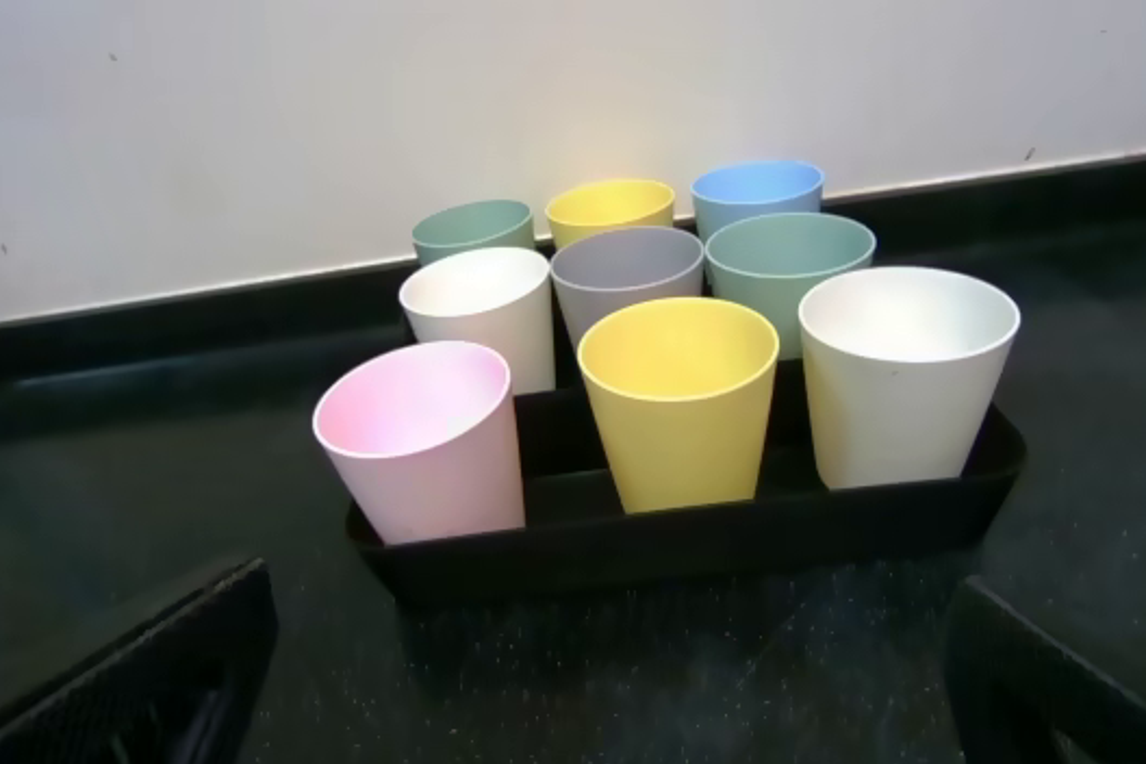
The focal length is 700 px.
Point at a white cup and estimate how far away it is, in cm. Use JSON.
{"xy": [906, 370], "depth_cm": 26.3}
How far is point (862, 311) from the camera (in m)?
0.32
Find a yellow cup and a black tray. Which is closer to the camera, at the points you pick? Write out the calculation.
Yellow cup: at (678, 402), depth ≈ 25.9 cm
Black tray: at (695, 545), depth ≈ 28.7 cm
Depths: 25.9 < 28.7
Closer: yellow cup
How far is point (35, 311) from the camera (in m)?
0.57
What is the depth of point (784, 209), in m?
0.40
